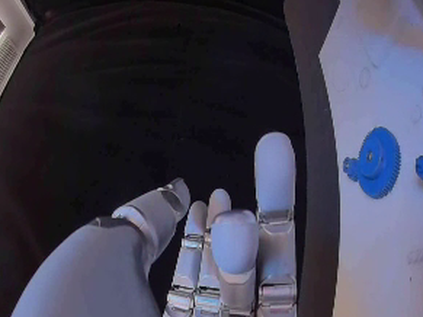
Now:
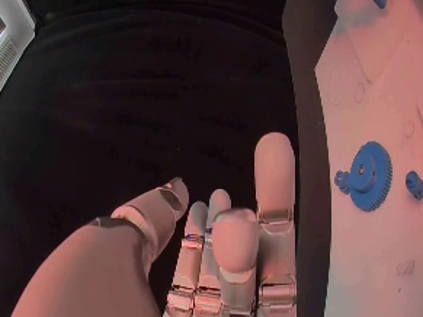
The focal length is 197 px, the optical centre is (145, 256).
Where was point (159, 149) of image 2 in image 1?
[162, 142]
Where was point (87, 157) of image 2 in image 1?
[90, 154]
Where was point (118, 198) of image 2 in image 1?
[122, 193]
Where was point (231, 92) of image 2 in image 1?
[234, 81]
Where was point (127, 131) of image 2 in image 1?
[129, 126]
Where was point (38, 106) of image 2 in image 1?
[40, 106]
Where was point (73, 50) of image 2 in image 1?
[73, 47]
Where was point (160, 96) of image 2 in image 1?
[162, 89]
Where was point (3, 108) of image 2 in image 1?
[5, 109]
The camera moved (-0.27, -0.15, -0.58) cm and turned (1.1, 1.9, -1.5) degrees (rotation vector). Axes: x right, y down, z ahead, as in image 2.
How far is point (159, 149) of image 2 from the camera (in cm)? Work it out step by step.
Same point in image 1: (162, 142)
Lens distortion: too large to triangulate
Depth ≈ 59.3 cm
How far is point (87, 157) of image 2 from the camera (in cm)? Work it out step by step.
Same point in image 1: (90, 154)
Lens distortion: too large to triangulate
Depth ≈ 67.4 cm
